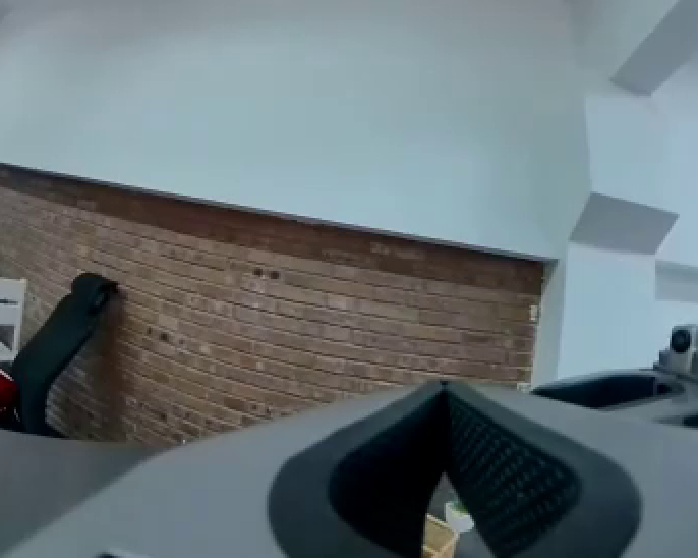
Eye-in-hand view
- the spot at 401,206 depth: 1048 mm
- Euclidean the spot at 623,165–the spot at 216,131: 1573 mm
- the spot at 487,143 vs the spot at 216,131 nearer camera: the spot at 487,143
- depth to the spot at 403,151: 1059 mm
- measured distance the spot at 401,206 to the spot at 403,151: 217 mm
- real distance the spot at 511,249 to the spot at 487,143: 426 mm
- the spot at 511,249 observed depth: 972 mm
